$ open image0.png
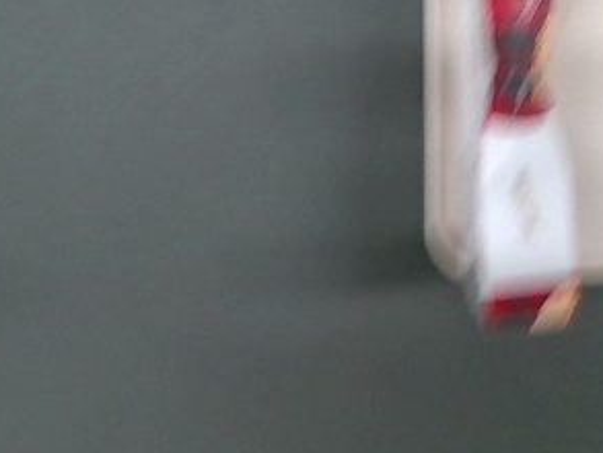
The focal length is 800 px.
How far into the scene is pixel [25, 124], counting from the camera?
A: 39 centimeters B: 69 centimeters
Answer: A
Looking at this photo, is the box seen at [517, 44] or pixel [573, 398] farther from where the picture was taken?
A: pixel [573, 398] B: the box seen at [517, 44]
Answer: A
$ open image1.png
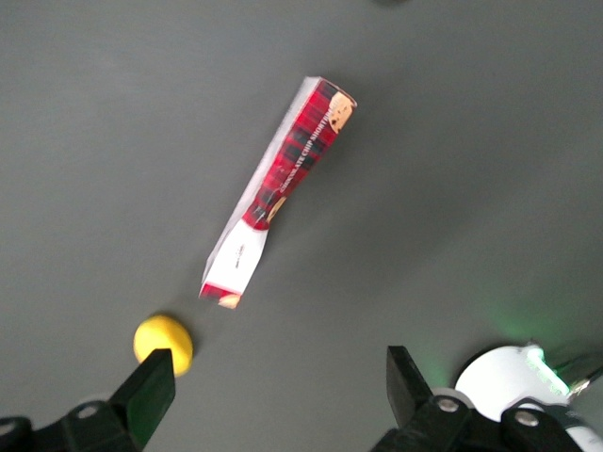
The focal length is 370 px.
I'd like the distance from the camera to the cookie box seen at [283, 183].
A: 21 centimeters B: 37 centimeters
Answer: B
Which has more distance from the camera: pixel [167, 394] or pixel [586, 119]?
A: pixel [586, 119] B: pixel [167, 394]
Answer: A
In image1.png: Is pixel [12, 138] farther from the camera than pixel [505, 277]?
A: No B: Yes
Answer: A
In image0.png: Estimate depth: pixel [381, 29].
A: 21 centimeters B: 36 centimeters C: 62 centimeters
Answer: B
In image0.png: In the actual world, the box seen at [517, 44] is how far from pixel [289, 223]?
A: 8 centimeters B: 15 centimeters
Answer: B
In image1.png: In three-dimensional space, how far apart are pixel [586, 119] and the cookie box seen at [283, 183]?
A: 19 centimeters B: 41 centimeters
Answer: B
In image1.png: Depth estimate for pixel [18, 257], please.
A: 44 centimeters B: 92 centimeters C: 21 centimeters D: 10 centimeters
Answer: A
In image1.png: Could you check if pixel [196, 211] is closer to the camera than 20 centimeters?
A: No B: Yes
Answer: A
